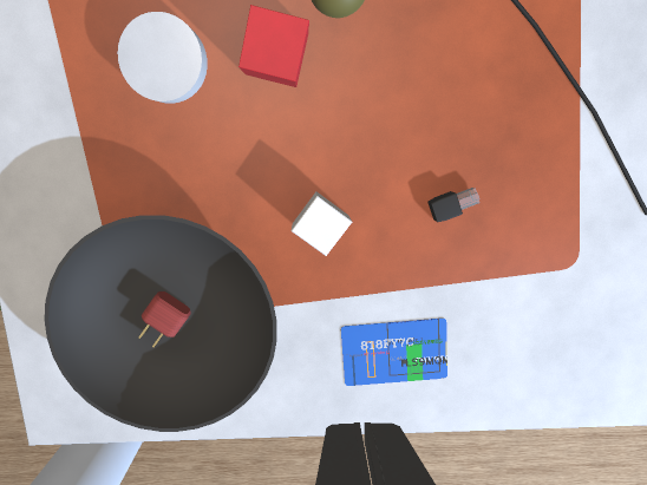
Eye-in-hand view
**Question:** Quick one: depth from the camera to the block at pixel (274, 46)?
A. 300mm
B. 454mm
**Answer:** A

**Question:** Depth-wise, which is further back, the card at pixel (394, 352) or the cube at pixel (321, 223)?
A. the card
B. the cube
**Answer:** A

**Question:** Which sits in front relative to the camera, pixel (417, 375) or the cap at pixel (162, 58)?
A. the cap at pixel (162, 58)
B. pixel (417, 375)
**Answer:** A

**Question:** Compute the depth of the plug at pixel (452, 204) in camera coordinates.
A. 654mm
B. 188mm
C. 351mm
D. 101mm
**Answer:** C

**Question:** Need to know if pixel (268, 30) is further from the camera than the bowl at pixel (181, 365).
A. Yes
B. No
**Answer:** B

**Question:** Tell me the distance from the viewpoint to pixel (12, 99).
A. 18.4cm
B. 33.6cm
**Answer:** B

